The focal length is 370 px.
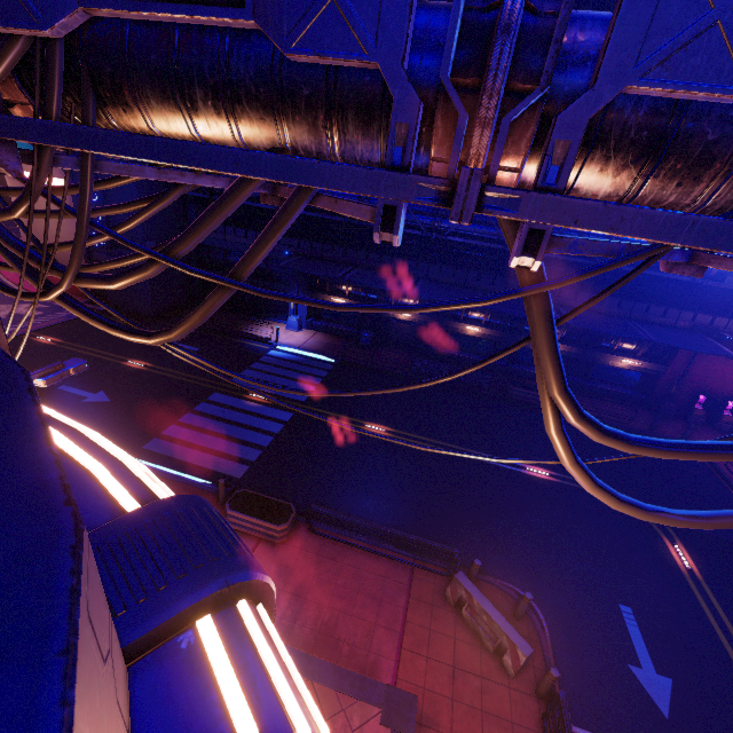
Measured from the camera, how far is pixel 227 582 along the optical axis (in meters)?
1.33

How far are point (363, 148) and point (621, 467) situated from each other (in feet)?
69.9

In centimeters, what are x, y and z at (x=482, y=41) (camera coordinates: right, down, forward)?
(83, -232, 262)

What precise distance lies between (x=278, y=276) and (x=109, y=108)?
996 inches

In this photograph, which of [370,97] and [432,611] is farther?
[432,611]

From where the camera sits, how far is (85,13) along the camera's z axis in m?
2.94

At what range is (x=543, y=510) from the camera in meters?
15.2

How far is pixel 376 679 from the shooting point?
905 cm

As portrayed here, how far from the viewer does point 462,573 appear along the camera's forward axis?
1097 centimetres

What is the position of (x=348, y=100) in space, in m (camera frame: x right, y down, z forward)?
(-0.15, -2.19, 3.02)

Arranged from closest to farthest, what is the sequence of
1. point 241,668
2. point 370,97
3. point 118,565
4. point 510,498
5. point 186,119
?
point 241,668, point 118,565, point 370,97, point 186,119, point 510,498

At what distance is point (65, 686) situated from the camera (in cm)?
57

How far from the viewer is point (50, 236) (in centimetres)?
2850

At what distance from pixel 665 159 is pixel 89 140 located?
465cm

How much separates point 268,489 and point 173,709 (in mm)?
14070

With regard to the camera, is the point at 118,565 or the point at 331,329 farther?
the point at 331,329

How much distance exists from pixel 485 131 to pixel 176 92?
279 cm

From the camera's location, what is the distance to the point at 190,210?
28.3 metres

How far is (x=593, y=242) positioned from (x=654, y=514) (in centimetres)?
337

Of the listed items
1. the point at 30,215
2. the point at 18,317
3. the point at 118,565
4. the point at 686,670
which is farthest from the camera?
the point at 18,317

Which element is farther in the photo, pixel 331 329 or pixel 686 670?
pixel 331 329

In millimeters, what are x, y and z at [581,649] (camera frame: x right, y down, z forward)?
(6161, 8133, 10516)

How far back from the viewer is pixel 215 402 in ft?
61.9
